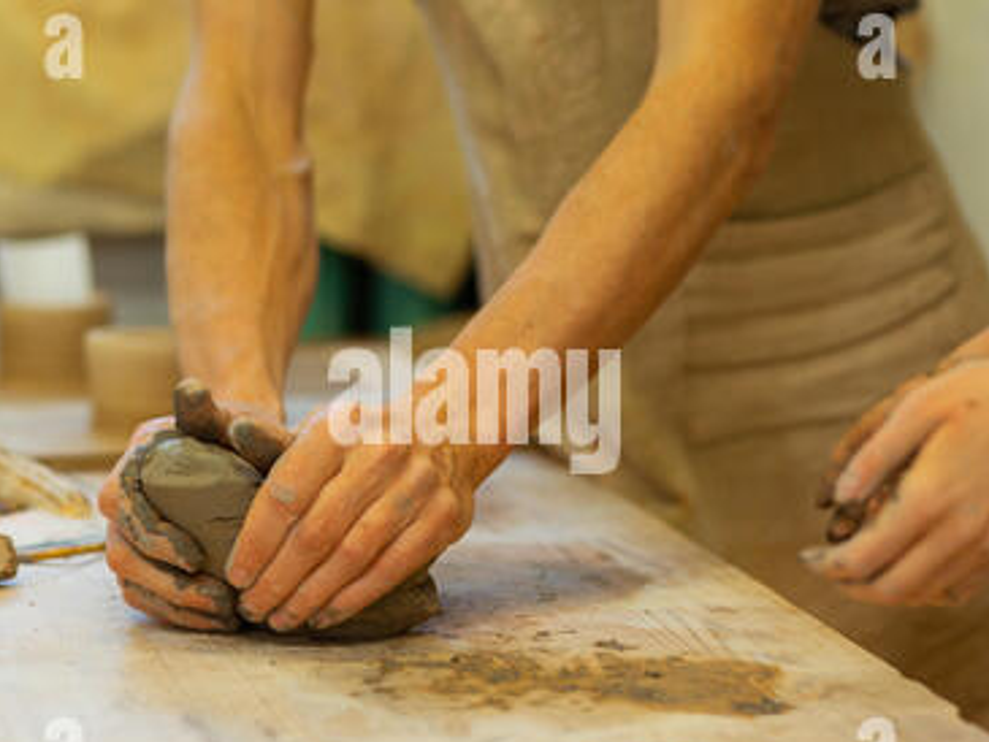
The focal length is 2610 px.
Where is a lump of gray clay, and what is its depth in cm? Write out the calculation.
Pixel: (223, 510)
Endpoints: (144, 456), (413, 626)
Apparent span = √((413 − 144)² + (626 − 456)²) = 318 px
Real span ≈ 15.9 cm
Distance = focal length × real span ÷ apparent span = 2610 × 15.9 ÷ 318 = 130.5 cm
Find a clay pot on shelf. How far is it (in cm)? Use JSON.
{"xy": [47, 342], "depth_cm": 210.0}
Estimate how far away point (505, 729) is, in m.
1.173
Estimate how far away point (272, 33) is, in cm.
163.9
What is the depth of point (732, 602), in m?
1.365
